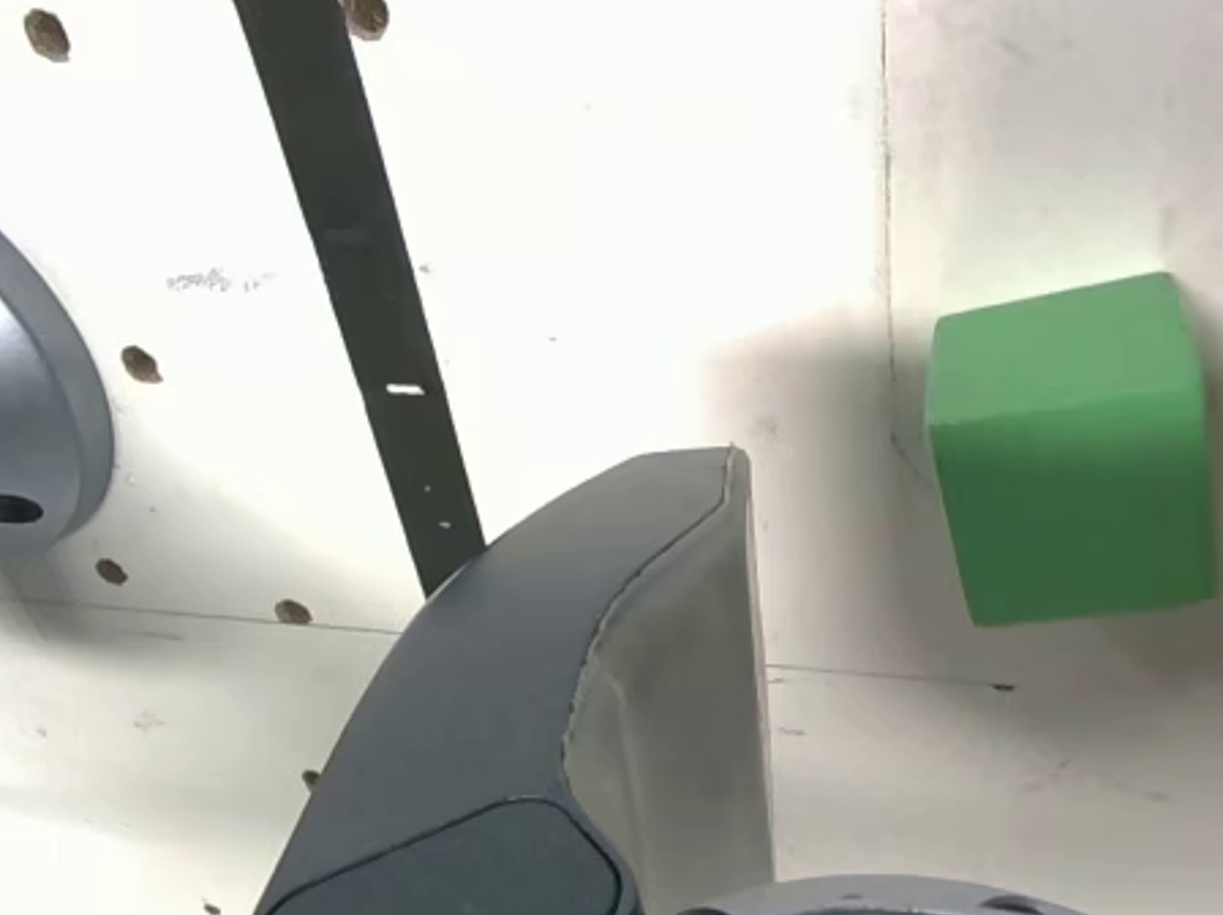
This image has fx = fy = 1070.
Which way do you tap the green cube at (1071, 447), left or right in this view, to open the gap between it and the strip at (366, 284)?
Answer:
right
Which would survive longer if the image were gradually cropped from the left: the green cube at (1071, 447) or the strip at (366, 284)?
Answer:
the green cube
